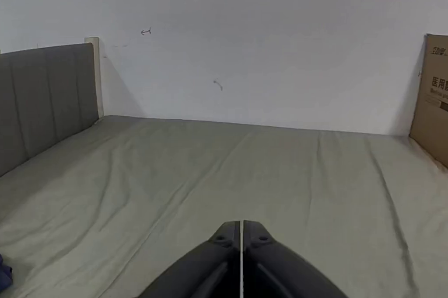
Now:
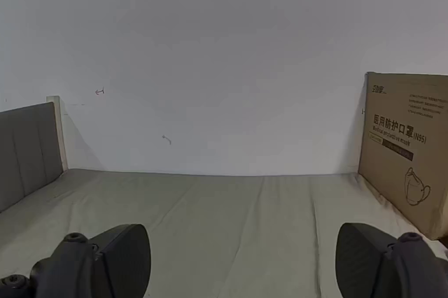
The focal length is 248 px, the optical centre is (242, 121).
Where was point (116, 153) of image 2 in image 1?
[160, 98]
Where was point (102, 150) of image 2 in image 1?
[144, 95]
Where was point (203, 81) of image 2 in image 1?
[262, 24]
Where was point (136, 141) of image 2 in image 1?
[183, 86]
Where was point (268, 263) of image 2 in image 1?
[346, 214]
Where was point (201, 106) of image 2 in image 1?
[258, 51]
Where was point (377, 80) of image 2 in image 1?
[438, 42]
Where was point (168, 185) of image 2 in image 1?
[219, 132]
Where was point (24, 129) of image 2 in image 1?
[60, 69]
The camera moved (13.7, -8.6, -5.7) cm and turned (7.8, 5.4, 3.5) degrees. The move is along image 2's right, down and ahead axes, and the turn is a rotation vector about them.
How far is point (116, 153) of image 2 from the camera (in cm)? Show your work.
In image 1: (160, 98)
Lens distortion: too large to triangulate
Depth ≈ 110.1 cm
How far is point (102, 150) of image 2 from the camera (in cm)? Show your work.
In image 1: (144, 95)
Lens distortion: too large to triangulate
Depth ≈ 109.6 cm
